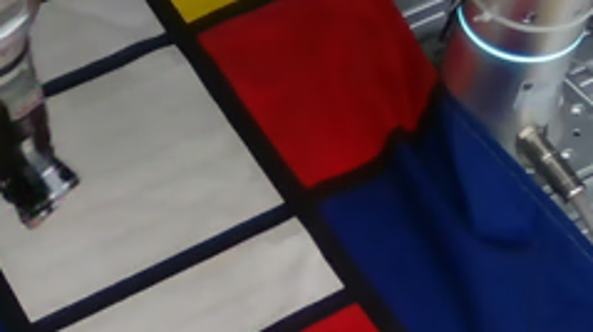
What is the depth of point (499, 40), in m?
1.070
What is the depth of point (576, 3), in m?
1.023
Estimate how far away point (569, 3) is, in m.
1.019
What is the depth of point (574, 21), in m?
1.045
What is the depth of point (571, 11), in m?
1.029
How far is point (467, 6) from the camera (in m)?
1.082
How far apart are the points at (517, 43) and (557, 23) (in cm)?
4.1
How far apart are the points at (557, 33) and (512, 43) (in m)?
0.041
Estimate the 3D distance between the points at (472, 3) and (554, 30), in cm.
8.0
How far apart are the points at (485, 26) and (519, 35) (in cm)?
3.5
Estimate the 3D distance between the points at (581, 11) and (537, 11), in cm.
4.7
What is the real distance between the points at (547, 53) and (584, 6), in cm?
5.7
